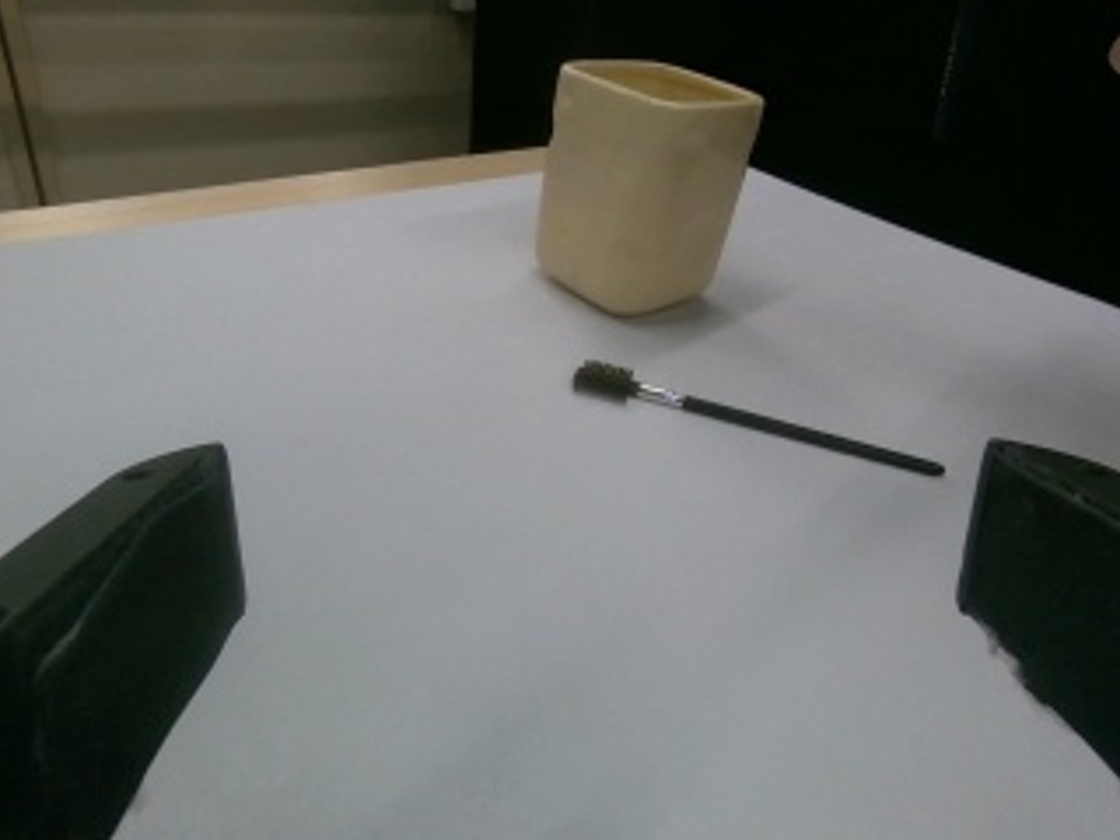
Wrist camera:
In this image, is the cup @ (x=645, y=183) narrower than 5 cm? Yes or no? -> No
Give me the range from the camera to the cup @ (x=645, y=183). Report lengths in cm. -> Around 35.1 cm
